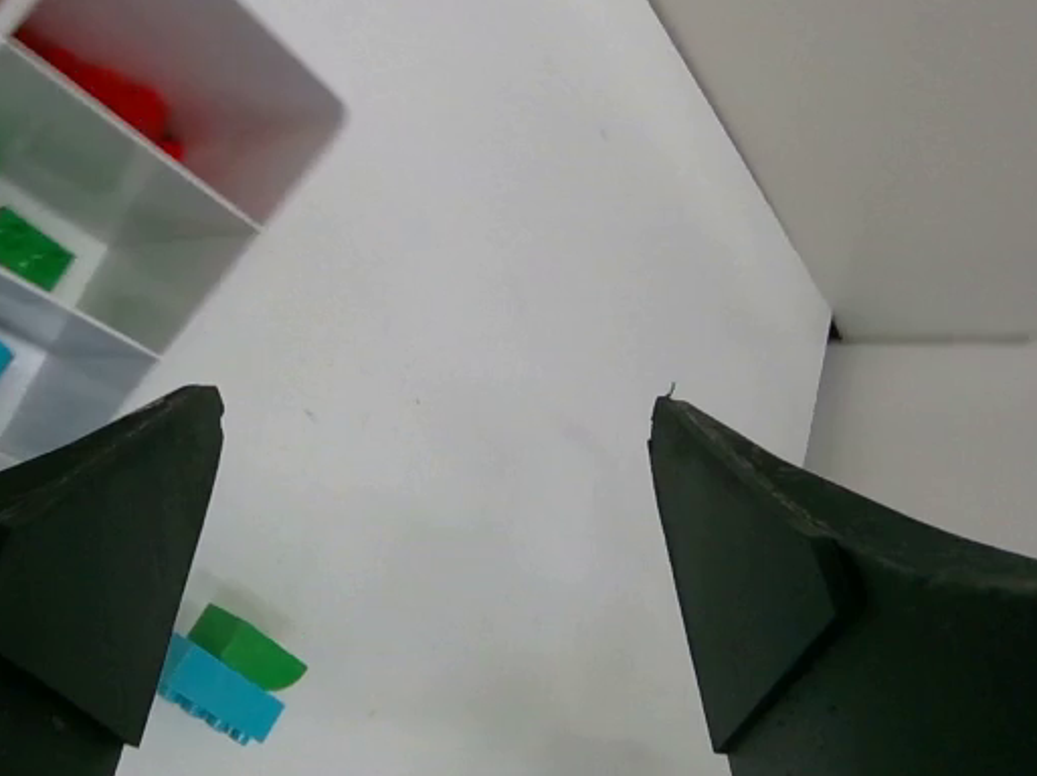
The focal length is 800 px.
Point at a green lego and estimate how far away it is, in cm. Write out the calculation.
Pixel: (223, 633)
Edge pixels: (201, 618), (293, 683)
Size in pixels = √((293 - 201)² + (683 - 618)²) = 113 px
Real size ≈ 5.4 cm
Distance from the camera = focal length · real size / size in pixels = 800 · 5.4 / 113 = 38.2 cm
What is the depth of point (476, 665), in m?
0.51
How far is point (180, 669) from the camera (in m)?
0.33
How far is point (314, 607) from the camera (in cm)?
42.2
